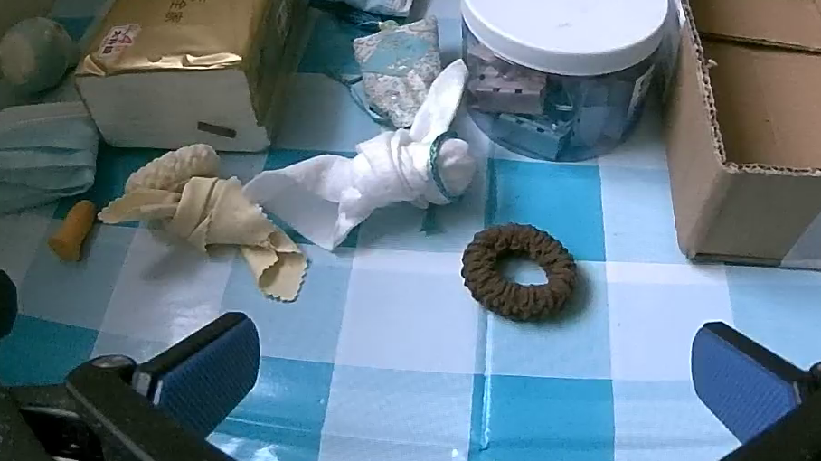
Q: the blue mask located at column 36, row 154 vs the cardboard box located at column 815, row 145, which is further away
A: The farther one is the cardboard box.
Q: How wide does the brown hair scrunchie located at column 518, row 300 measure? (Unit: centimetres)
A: About 4.6cm across.
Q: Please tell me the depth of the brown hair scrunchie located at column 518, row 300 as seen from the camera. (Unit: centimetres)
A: The camera is 26.3cm from the brown hair scrunchie located at column 518, row 300.
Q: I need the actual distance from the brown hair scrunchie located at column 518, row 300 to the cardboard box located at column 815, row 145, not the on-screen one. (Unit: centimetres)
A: Just about 19.2cm.
